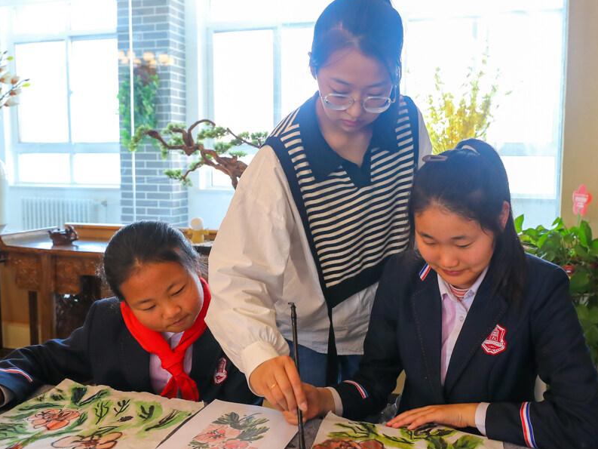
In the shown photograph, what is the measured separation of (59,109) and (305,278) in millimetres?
3948

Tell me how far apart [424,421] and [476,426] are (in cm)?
9

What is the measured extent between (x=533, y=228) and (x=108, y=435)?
88.1 inches

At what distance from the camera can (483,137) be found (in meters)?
2.84

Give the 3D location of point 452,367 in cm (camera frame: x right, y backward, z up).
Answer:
(27, -104, -26)

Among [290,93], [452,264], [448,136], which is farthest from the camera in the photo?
[290,93]

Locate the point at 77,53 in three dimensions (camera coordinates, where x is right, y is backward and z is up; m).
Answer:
(-1.65, -4.40, 1.27)

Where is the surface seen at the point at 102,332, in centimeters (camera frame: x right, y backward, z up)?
(-42, -125, -23)

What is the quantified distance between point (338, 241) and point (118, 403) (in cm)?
53

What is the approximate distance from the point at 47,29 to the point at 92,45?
577 millimetres

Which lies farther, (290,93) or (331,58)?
(290,93)

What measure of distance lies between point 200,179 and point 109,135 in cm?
114

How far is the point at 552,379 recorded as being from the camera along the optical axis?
3.09 feet

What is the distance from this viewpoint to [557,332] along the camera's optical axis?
97cm

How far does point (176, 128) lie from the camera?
254 centimetres

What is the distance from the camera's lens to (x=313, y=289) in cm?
125

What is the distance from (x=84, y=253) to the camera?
8.95 ft

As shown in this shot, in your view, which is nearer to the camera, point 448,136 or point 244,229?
point 244,229

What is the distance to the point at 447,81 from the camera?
292 cm

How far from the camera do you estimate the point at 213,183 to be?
3.47 m

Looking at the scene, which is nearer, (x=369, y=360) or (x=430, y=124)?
(x=369, y=360)

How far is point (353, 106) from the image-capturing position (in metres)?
1.09

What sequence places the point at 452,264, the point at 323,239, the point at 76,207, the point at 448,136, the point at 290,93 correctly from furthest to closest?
the point at 76,207 > the point at 290,93 > the point at 448,136 > the point at 323,239 > the point at 452,264
